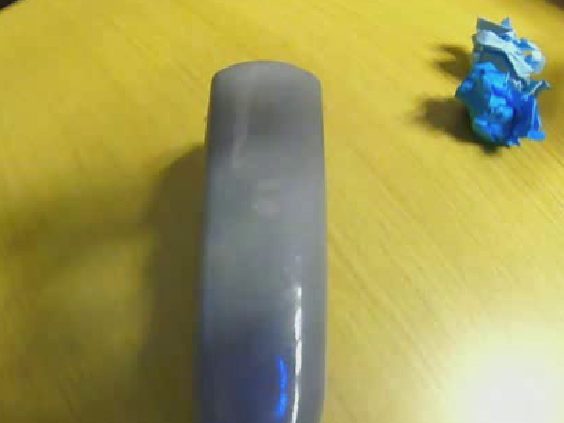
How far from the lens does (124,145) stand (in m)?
0.213

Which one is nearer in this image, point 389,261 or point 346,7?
point 389,261

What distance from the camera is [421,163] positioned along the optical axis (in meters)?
0.211

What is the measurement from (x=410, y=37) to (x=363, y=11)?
0.043 m

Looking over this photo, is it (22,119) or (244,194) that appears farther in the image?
(22,119)

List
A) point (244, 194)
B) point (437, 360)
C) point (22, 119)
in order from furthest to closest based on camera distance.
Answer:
point (22, 119) > point (437, 360) > point (244, 194)

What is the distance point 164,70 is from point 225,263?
18.4 cm

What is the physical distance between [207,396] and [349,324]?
0.089 m

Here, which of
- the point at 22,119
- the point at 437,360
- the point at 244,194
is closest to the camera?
the point at 244,194

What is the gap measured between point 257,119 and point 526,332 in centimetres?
15.2

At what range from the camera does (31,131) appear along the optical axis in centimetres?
22.2

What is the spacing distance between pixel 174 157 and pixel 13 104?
0.129 meters

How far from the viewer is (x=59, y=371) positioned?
156mm

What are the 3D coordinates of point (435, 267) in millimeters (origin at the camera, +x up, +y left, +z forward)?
(-25, -67, 184)

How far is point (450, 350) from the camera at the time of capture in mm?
166

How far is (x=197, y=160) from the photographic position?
0.207 metres

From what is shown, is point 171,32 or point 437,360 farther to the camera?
point 171,32

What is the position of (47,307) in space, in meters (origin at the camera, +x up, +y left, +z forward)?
(-0.043, 0.103, 0.170)

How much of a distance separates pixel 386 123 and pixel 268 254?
0.144 metres

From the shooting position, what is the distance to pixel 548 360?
0.164m

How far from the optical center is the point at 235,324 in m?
0.100

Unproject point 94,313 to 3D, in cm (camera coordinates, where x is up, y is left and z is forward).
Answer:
(-4.5, 7.9, 16.9)

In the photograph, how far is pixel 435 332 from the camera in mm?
169
